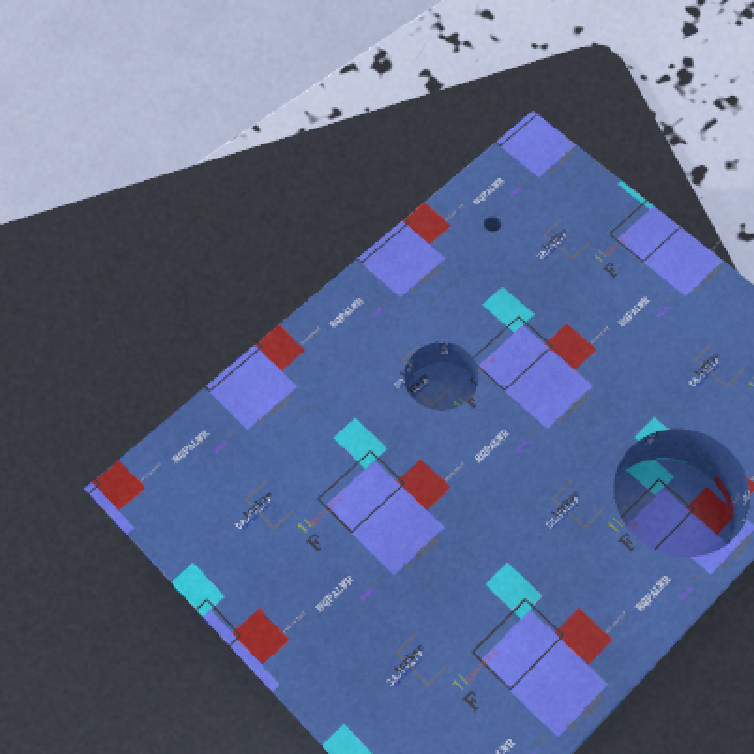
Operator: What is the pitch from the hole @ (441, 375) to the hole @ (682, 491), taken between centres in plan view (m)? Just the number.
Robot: 0.070
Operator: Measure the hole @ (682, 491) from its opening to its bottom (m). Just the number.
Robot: 0.022
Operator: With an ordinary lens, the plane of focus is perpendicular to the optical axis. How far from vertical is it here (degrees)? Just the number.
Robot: 64
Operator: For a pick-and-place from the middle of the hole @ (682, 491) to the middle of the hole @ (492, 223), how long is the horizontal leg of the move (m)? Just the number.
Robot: 0.094
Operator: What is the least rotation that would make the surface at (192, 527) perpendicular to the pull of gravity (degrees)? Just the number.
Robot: 0
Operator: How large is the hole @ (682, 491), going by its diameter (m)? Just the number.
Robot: 0.035
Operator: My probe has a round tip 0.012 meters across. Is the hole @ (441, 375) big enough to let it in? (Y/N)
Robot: Y
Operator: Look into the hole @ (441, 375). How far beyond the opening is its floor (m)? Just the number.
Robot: 0.012
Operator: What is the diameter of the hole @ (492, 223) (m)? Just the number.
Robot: 0.005
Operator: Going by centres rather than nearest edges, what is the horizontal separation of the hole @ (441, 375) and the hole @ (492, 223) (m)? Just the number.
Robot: 0.050
